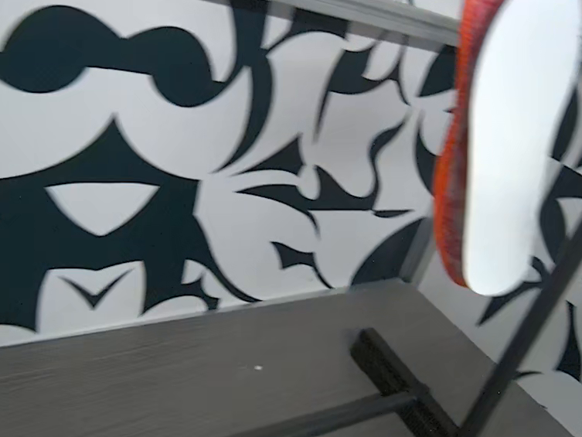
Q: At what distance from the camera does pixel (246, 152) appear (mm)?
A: 670 mm.
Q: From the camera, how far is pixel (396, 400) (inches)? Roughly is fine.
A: 25 in.
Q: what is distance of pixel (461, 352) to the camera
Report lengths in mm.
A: 810 mm.
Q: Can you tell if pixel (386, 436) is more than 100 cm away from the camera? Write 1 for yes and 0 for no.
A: 0
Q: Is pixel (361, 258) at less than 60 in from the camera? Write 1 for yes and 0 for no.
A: 1
